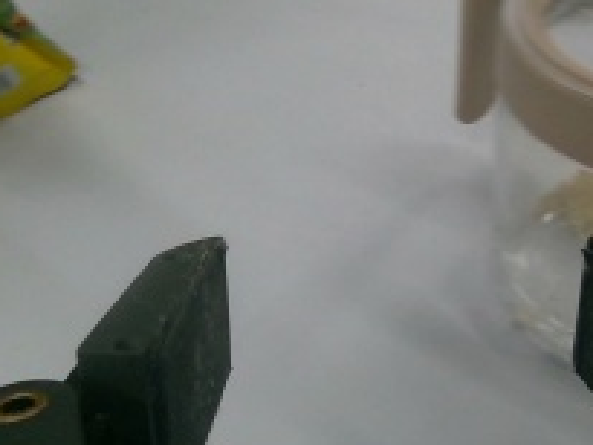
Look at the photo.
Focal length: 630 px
Question: Pick the nearer of the point at x=284, y=258 and the point at x=59, y=192.
Answer: the point at x=284, y=258

Question: Checking: how far is the point at x=438, y=440 from my camera right now?
Answer: 6.7 in

Question: Is it the point at x=276, y=374 or the point at x=105, y=36 that's farther from the camera?
Answer: the point at x=105, y=36

Question: distance camera the point at x=166, y=67
Answer: 13.1 in

Question: Depth estimate for the point at x=36, y=111, please.
Answer: 12.9 in

Question: How far does the point at x=36, y=111 sit from the point at x=276, y=374?
Answer: 8.1 in

Question: Based on this photo, what's the distance between the point at x=105, y=36 and the point at x=59, y=192?
Answer: 5.0 in

